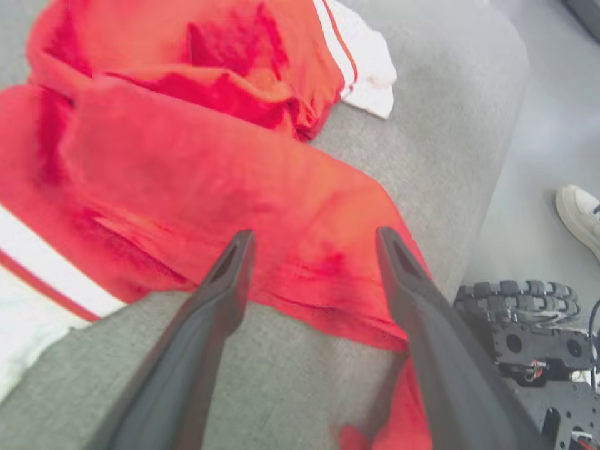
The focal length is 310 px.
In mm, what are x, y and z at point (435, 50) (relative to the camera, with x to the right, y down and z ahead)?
(137, -178, 290)

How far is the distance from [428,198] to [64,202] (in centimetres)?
21.5

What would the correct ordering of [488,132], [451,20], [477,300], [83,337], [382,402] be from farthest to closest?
[477,300] → [451,20] → [488,132] → [382,402] → [83,337]

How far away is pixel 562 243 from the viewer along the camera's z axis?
0.796m

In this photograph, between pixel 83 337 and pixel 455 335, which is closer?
pixel 455 335

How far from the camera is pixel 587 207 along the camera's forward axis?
0.784m

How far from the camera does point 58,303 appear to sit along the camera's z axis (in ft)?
0.448

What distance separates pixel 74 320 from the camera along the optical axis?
136mm

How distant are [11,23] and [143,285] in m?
0.195

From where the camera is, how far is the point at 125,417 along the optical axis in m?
0.053

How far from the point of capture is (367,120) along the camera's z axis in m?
0.223

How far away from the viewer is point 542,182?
878mm

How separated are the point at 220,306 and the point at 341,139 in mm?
164

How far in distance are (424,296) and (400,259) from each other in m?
0.015

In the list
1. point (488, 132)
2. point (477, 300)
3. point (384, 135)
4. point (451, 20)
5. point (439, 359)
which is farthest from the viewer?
point (477, 300)

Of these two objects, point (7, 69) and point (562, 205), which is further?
point (562, 205)

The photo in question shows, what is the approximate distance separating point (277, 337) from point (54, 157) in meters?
0.137

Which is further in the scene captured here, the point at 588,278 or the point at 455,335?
the point at 588,278

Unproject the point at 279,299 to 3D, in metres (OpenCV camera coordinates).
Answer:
(-0.010, 0.039, 0.162)

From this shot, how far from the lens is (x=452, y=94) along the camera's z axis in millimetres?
268

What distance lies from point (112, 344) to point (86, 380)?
0.052ft

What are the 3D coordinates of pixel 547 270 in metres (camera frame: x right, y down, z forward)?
(0.666, 0.124, 0.751)

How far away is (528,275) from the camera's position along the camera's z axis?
0.722 m
